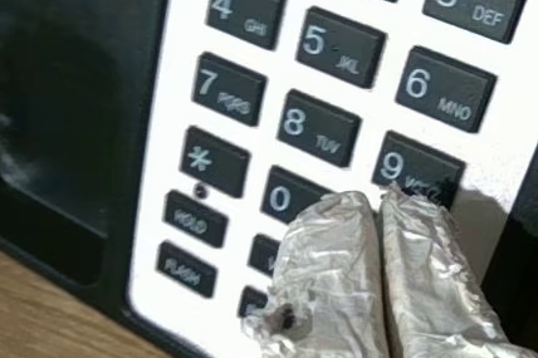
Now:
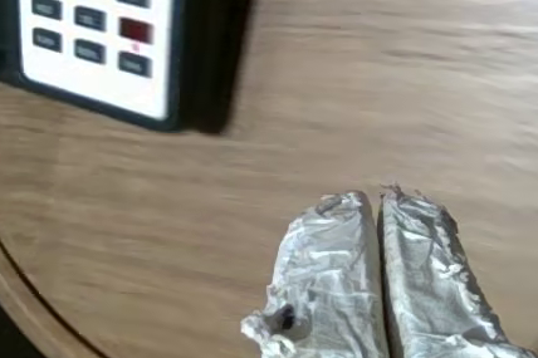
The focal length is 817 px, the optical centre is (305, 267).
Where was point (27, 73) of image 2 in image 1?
[137, 308]
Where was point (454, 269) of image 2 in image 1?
on the gripper
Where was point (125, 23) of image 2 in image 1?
hidden
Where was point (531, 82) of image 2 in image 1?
out of view
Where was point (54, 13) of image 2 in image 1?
[209, 233]
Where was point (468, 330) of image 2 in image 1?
on the gripper
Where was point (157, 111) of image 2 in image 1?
out of view
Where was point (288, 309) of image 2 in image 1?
on the gripper
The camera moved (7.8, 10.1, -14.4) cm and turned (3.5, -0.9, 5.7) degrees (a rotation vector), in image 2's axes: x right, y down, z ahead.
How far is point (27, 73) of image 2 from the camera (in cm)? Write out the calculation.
In image 1: (137, 308)
Lens distortion: small
Without the rotation = (137, 308) rotated by (-3.5, 0.9, -5.7) degrees = (157, 374)
Disparity in y = 374 - 73 = 301 px
Pixels from centre = 374 - 267 = 107 px
Depth = (focal length * move down - pixels from centre * move ahead) / disparity = (817 * 10.1 - 107 * (-14.4)) / 301 = (8251.7 - (-1540.8)) / 301 = 9792.5 / 301 = 32.5 cm
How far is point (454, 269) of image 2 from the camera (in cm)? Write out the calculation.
In image 1: it moves with the camera, so can't triangulate
Depth ~ 10.4 cm
